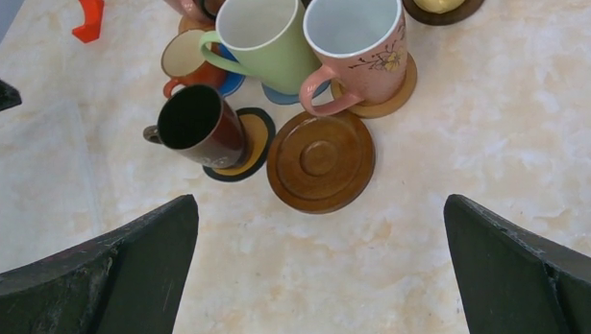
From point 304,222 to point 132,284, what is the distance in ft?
0.986

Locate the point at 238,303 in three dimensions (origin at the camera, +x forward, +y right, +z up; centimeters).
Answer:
(39.5, -5.1, -12.6)

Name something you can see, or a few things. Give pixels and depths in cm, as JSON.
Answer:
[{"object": "bare coaster", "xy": [320, 200], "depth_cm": 39.1}, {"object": "red block", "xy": [89, 15], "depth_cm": 62.9}]

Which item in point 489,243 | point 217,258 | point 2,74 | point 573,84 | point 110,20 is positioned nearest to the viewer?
point 489,243

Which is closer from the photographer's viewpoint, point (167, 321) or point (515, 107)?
point (167, 321)

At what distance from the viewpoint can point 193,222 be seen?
147 millimetres

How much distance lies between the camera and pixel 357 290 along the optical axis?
358 millimetres

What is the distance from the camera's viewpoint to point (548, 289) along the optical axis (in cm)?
7.7

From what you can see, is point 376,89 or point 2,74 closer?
point 376,89

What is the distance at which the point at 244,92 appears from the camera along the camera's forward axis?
484mm

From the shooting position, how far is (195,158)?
392 millimetres

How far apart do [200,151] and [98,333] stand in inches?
11.58

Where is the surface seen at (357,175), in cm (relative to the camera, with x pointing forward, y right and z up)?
(38.4, 5.9, -0.7)

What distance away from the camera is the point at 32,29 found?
0.697 meters

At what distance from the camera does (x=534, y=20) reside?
38.1 cm

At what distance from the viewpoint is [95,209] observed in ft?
1.649

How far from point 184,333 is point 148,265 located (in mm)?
328

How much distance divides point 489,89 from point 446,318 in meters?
0.209
